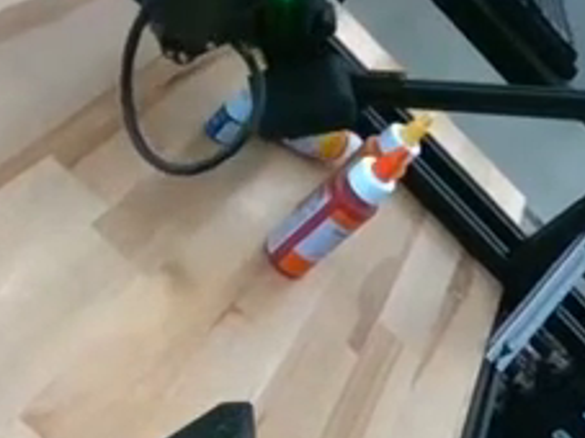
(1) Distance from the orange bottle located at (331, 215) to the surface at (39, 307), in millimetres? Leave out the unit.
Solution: 181
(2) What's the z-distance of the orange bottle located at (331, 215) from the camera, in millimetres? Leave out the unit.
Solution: 514
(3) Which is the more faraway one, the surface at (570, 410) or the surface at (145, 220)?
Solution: surface at (570, 410)
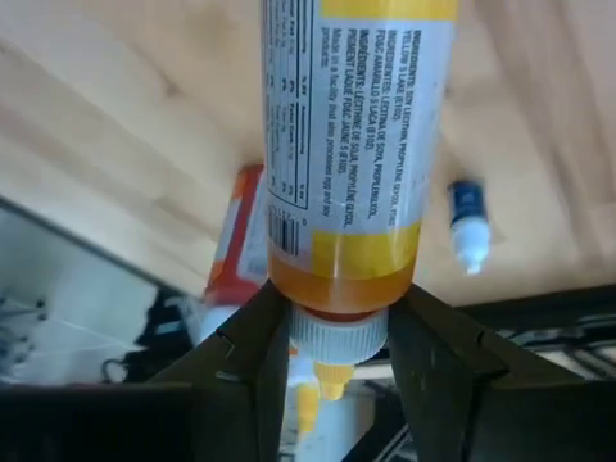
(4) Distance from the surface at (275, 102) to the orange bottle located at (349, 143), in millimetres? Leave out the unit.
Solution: 16
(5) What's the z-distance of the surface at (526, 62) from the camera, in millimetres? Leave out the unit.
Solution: 156
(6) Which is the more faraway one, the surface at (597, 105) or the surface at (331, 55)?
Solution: surface at (597, 105)
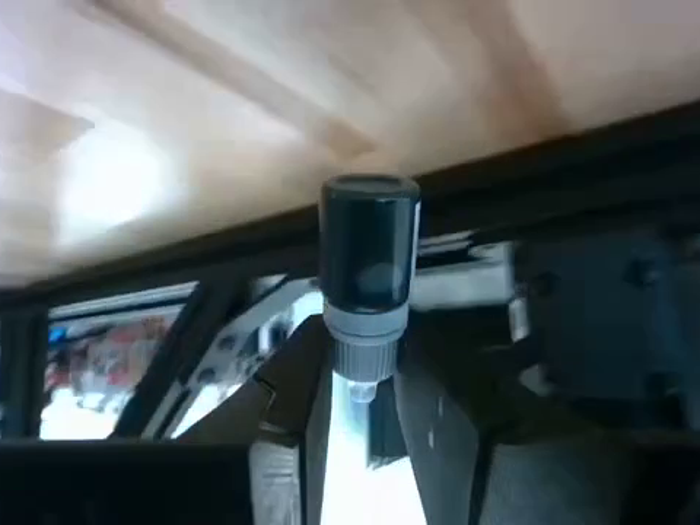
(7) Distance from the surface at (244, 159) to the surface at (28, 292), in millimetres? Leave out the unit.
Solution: 268
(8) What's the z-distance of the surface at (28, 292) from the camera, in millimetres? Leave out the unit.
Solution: 316
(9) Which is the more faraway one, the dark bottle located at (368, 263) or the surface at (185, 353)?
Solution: surface at (185, 353)
